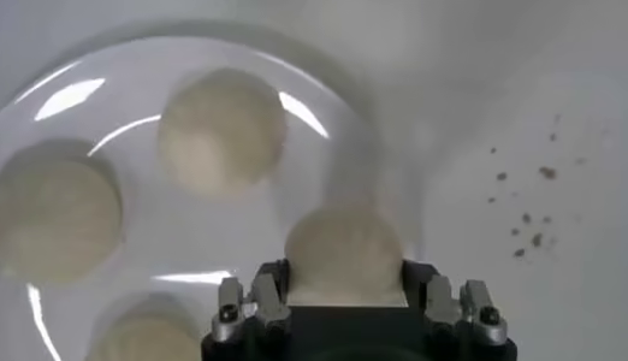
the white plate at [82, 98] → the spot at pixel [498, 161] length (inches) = 12.5
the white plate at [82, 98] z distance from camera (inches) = 10.7
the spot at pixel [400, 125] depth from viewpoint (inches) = 12.3
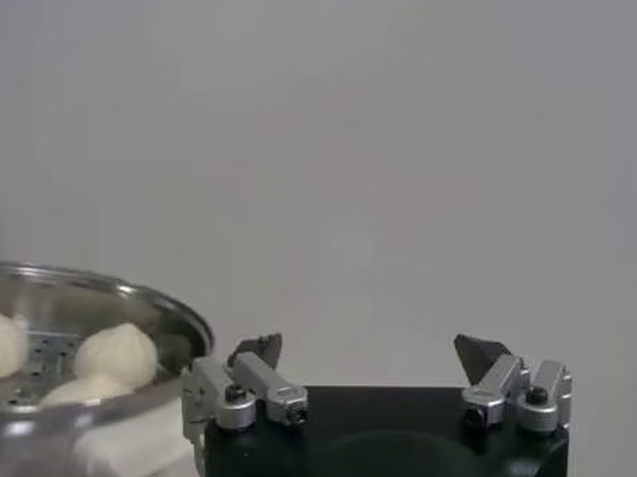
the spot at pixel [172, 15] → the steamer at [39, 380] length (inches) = 20.5
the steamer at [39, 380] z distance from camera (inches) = 16.9
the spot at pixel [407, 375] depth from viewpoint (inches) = 19.8
